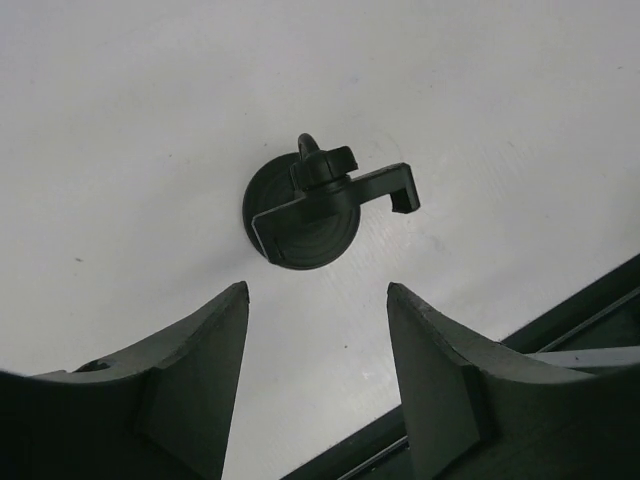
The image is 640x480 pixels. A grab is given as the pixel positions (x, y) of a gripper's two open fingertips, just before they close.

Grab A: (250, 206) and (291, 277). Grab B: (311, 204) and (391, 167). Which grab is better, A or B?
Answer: A

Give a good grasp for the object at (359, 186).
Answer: [[279, 124], [306, 269]]

